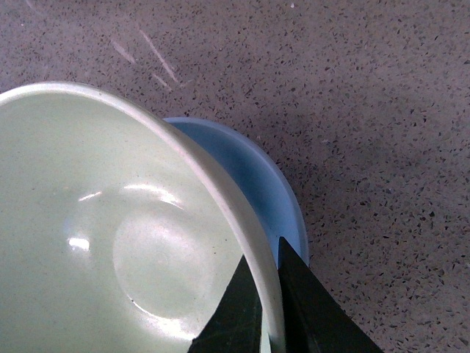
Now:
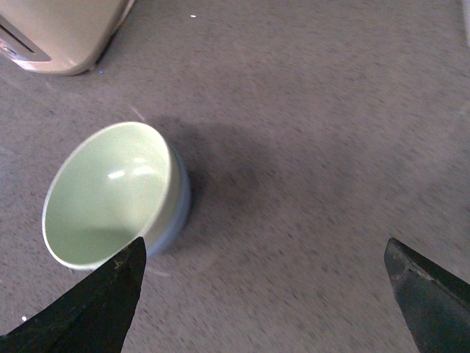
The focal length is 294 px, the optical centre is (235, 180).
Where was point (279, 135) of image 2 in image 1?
[451, 148]
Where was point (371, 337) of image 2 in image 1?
out of view
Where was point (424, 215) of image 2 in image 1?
out of view
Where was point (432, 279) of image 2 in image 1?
on the gripper
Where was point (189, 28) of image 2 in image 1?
out of view
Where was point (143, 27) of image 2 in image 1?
out of view
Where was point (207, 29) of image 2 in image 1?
out of view
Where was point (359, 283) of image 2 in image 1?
out of view
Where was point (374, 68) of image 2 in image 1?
out of view
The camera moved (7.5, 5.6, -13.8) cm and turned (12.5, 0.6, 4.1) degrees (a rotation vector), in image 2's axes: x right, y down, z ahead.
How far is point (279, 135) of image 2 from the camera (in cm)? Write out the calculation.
Match in image 1: (451, 148)
Lens distortion: small
Without the rotation = (451, 148) rotated by (-12.5, -0.6, -4.1) degrees = (445, 197)
Disparity in x = 445 - 279 = 166 px
Pixels from centre = 445 - 235 = 210 px
Depth = (focal length * move right - pixels from centre * move ahead) / disparity = (294 * 7.5 - 210 * (-13.8)) / 166 = (2205 - (-2898)) / 166 = 5103 / 166 = 30.7 cm
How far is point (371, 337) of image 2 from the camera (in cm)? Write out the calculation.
Match in image 1: out of view, so can't triangulate
Depth: about 22.5 cm
